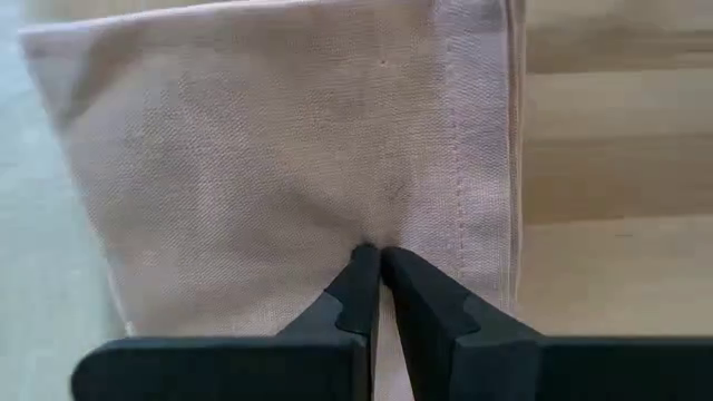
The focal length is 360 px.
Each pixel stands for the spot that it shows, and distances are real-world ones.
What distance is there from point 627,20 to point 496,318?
0.087 meters

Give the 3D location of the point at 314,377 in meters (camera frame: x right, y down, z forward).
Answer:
(-0.004, 0.017, 0.035)

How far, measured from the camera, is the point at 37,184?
0.119 m

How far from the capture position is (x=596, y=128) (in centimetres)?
10.3

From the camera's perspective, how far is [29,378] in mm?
116

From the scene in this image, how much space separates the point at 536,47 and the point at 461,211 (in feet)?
0.168

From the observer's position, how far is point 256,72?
109mm

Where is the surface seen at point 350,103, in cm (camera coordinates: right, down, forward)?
(-0.2, -3.1, 11.3)

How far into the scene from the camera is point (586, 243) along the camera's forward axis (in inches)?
4.46

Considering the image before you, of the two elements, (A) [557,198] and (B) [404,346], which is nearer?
(B) [404,346]

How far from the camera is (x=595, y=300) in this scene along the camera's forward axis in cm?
12.0

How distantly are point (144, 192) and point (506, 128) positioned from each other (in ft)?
0.379

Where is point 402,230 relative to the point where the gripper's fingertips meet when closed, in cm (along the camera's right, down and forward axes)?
(0.4, -1.0, 0.8)

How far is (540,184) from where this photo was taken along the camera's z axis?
0.361 ft

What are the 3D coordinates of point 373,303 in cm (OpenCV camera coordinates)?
(0.3, 2.0, 7.1)

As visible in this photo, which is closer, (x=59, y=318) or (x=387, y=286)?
(x=387, y=286)

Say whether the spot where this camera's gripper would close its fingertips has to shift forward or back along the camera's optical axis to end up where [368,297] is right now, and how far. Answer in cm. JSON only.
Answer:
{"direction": "back", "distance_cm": 3.7}

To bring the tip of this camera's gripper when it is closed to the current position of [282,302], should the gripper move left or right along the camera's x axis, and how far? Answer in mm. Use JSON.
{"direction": "left", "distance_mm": 37}

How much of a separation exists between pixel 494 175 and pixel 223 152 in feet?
0.279

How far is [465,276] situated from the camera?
0.118 metres

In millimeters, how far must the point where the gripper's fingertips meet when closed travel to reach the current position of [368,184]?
27

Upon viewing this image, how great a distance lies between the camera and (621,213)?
111mm

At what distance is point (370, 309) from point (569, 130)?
80 millimetres

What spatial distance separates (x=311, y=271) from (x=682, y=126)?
0.121 metres

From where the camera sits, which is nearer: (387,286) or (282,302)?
(387,286)
